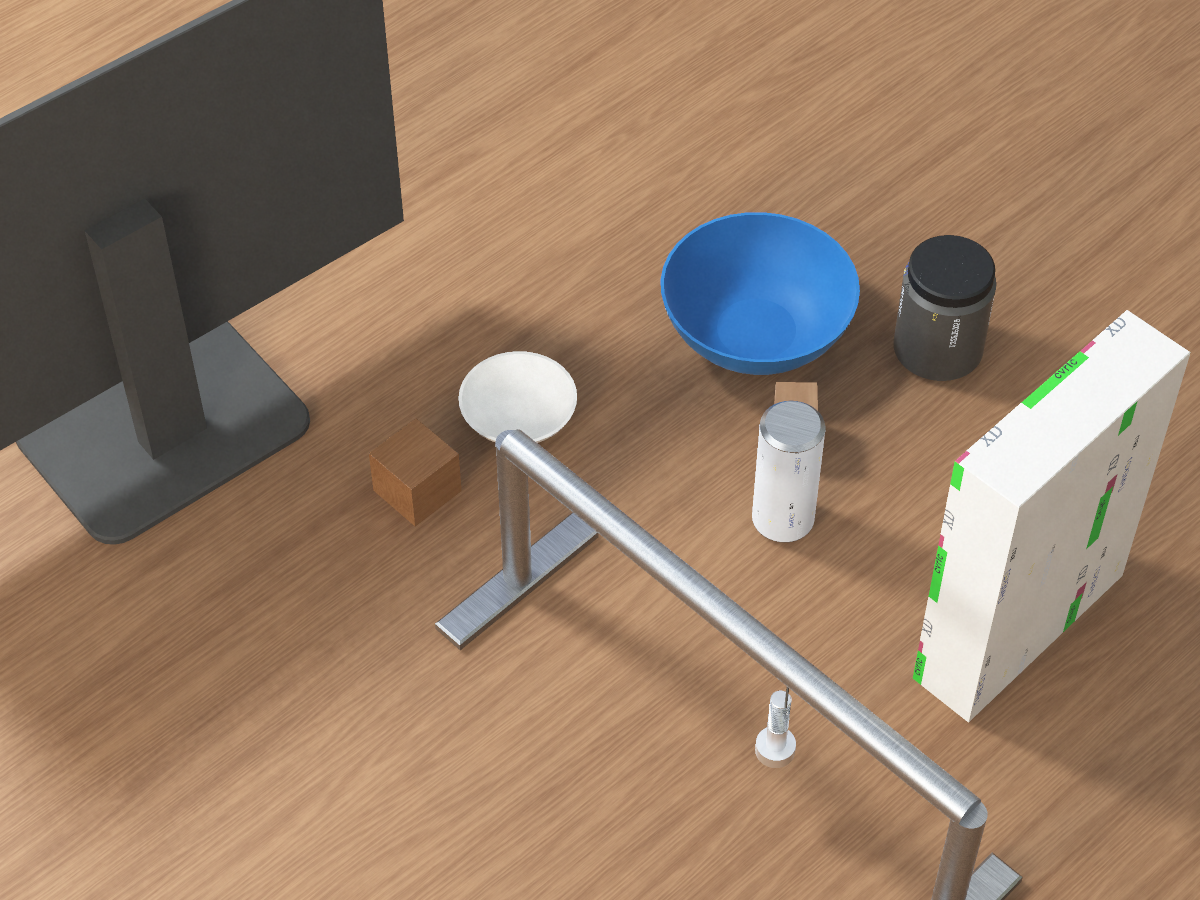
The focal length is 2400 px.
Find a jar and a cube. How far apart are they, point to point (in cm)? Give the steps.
Jar: pixel (945, 308), depth ≈ 205.5 cm
Cube: pixel (415, 472), depth ≈ 200.5 cm
Difference across the image ≈ 47.2 cm
Depth difference = 205.5 − 200.5 = 5.0 cm
Straight-line distance = √(difference across the image² + depth difference²) = √(47.2² + 5.0²) = 47.5 cm
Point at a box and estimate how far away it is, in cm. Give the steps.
Position in the image: (1046, 513)
Edge pixels: (922, 629), (1181, 381)
Apparent size = √((1181 − 922)² + (629 − 381)²) = 359 px
Actual size ≈ 27.7 cm
Distance = focal length × actual size / apparent size = 2400 × 27.7 / 359 = 185.2 cm
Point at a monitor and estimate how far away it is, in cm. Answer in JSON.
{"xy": [181, 246], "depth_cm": 195.4}
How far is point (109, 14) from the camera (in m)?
2.423
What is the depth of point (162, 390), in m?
2.015
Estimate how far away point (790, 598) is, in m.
1.993
